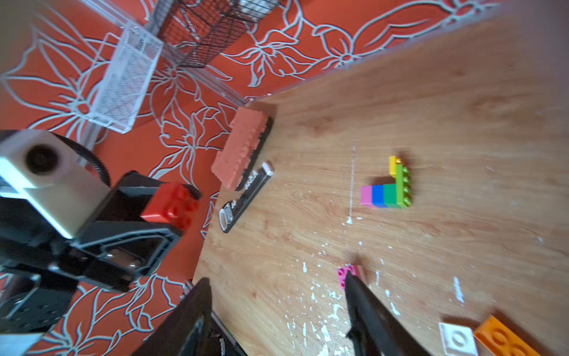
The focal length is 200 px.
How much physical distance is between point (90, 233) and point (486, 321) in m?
0.44

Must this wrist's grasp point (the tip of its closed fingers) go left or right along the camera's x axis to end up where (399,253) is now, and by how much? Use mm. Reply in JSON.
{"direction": "right", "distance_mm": 198}

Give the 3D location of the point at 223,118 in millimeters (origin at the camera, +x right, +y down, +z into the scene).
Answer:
(-242, -224, 872)

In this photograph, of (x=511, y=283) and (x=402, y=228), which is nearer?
(x=511, y=283)

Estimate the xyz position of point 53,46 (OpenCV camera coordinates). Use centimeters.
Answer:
(-59.4, -31.2, 52.2)

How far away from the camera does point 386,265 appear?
1.097ft

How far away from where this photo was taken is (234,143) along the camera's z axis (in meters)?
0.72

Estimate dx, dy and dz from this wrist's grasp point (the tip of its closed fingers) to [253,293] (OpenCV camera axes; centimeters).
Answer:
(-6.6, 24.3, 42.8)

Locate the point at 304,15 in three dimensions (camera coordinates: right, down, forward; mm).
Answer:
(61, -350, 474)

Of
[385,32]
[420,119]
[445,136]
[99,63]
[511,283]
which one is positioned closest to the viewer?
[511,283]

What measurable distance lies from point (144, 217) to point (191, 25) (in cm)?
60.9

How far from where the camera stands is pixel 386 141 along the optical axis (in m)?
0.40

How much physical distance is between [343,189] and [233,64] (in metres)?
0.56

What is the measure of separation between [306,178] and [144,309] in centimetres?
71.1

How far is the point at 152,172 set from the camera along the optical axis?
696 mm

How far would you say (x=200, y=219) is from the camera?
0.82 m

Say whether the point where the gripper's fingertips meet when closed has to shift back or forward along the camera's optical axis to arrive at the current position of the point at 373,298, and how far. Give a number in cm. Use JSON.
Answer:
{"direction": "back", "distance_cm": 1.8}

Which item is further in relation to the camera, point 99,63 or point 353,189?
point 99,63

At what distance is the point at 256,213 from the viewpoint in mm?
613

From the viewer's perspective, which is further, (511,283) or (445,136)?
(445,136)

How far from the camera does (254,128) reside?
660 millimetres

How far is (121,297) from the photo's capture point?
0.65 metres

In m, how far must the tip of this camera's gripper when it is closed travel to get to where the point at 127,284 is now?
0.20

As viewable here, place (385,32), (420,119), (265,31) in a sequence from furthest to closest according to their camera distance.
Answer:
1. (265,31)
2. (385,32)
3. (420,119)

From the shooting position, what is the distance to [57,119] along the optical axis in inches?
20.96

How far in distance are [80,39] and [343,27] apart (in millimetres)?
715

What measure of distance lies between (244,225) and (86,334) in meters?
0.55
